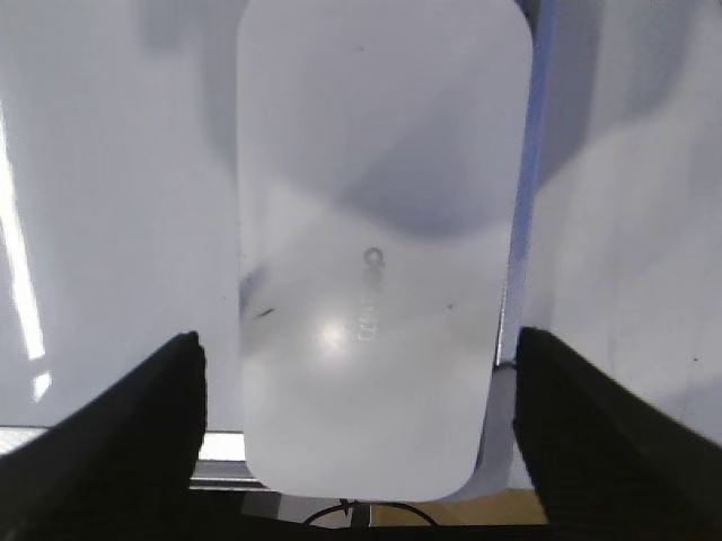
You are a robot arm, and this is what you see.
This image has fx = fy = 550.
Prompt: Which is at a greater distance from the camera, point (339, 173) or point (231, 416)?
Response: point (231, 416)

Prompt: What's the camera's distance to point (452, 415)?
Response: 14 centimetres

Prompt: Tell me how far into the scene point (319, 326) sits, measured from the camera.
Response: 13 centimetres

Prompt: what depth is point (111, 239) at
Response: 17 centimetres

